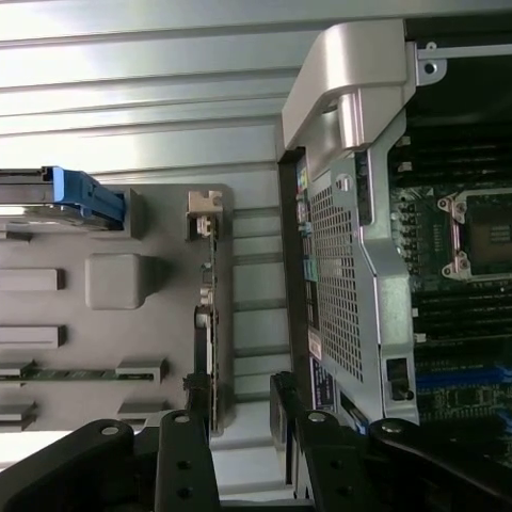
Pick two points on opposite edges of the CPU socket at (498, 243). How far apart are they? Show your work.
Real span ≈ 7.4 cm
Endpoints: (495, 189), (501, 279)
Apparent span = sqrt((501 - 495)^2 + (279 - 189)^2) = 90 px
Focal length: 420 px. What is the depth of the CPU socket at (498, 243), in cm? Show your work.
Depth = focal length * real span / apparent span = 420 * 7.4 / 90 = 34.5 cm
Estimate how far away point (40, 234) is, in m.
0.35
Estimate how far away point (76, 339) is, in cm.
35.2
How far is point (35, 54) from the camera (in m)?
0.36
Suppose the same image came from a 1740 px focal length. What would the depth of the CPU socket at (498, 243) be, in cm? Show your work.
Depth = focal length * real span / apparent span = 1740 * 7.4 / 90 = 143.1 cm
